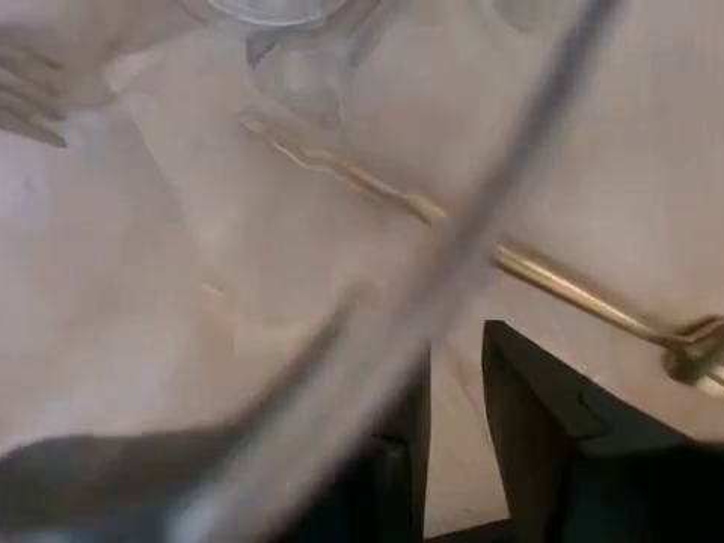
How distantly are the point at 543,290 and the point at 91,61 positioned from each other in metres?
0.12

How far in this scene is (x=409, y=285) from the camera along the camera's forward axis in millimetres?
134

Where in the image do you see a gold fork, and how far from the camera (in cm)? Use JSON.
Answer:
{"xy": [605, 315], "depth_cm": 13.6}

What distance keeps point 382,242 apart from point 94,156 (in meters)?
0.07

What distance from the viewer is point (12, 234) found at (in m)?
0.13

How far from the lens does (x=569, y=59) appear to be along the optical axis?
10.6 cm

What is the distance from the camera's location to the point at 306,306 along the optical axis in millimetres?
138

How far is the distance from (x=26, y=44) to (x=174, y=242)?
0.169ft

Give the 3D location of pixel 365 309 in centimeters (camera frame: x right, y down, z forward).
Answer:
(0.1, 1.1, 13.8)

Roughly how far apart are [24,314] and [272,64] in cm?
10.0

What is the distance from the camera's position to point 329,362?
0.14m

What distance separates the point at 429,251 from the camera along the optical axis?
12.8cm

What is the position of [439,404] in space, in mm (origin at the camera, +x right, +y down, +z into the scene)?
(25, 43, 155)

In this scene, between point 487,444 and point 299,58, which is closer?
point 299,58

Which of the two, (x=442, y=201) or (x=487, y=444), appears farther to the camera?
(x=487, y=444)

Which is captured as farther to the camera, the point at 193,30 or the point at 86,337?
the point at 86,337

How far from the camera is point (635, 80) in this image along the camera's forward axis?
10.7 cm

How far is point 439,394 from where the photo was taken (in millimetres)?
153
